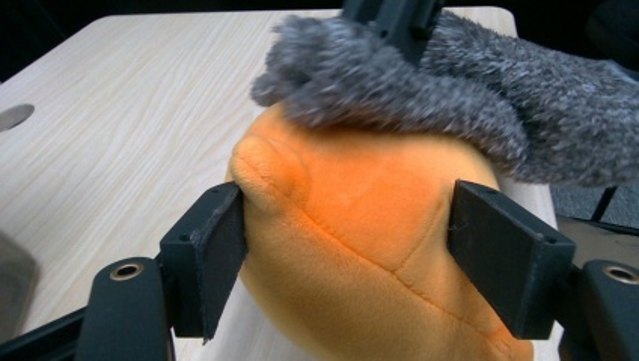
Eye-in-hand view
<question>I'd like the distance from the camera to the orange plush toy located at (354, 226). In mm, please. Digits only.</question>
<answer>91</answer>
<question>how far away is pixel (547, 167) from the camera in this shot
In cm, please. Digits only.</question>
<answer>14.2</answer>
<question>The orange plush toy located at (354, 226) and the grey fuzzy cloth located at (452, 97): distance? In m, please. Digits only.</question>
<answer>0.062</answer>
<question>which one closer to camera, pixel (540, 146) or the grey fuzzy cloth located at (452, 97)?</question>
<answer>grey fuzzy cloth located at (452, 97)</answer>
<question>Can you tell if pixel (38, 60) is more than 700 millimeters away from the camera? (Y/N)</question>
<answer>N</answer>
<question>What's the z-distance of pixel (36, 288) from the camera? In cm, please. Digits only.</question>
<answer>21.4</answer>
